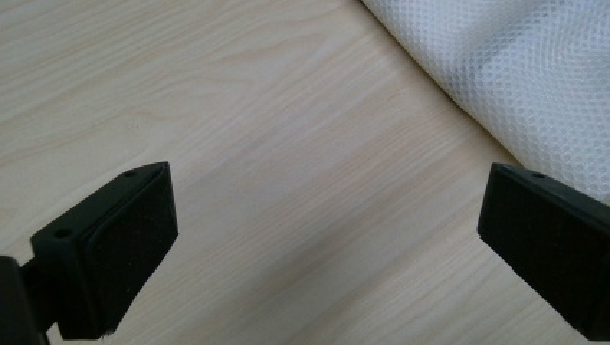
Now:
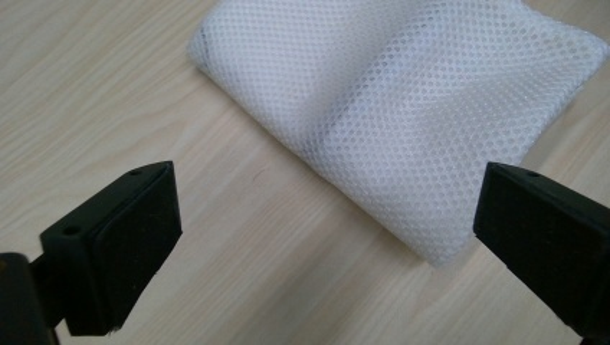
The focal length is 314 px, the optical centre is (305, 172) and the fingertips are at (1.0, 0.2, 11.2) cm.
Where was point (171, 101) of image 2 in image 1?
[316, 13]
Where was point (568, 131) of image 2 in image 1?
out of view
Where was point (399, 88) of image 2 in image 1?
[571, 29]
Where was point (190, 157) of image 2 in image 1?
[329, 67]
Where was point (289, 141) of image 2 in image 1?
[435, 68]
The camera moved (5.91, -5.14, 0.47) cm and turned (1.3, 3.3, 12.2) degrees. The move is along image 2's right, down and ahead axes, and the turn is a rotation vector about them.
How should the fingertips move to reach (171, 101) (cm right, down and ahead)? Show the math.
Same point in image 1: (316, 13)
Lens distortion: small
Without the rotation = (316, 13) rotated by (-1.3, -3.3, -12.2) degrees = (265, 25)
Parallax in x = 265 - 171 = 94 px
Pixels from centre = 265 - 305 = -40 px
Depth = (focal length · move right - pixels from centre · move ahead) / parallax = (314 · 5.91 - (-40) · 0.47) / 94 = (1855.74 - (-18.8)) / 94 = 1874.54 / 94 = 19.9 cm
Right of the camera = (x - centre x) · depth / focal length = (171 - 305) · 19.9 / 314 = -8.5 cm
Down from the camera = (y - centre y) · depth / focal length = (101 - 172) · 19.9 / 314 = -4.5 cm
From the fingertips = (right, down, depth) - fingertips = (-8.5, -4.5, 19.9) - (1.0, 0.2, 11.2) = (-9.5, -4.7, 8.7) cm
Would the fingertips close on that exact spot? no
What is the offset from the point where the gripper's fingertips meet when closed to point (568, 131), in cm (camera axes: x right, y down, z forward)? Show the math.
Same point in image 1: out of view, so can't triangulate
Depth ≈ 19.1 cm
Right of the camera ≈ 16.3 cm
Down from the camera ≈ -2.5 cm
From the fingertips = (right, down, depth) - fingertips = (16.3, -2.5, 19.1) - (1.0, 0.2, 11.2) = (15.3, -2.7, 7.9) cm
Would the fingertips close on that exact spot? no
